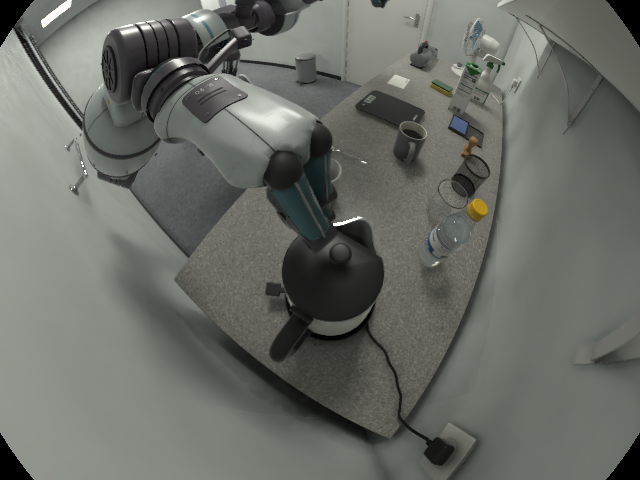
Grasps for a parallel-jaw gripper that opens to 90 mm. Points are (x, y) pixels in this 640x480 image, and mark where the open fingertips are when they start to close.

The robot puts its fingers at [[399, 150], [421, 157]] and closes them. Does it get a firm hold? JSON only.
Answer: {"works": true}

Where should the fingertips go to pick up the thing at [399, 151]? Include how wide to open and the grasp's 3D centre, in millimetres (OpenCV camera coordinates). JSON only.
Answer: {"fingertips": [[393, 137], [424, 149]], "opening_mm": 89, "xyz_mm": [238, -259, 531]}

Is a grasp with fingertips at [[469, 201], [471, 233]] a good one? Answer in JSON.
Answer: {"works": true}

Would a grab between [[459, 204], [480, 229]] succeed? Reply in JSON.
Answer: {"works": true}

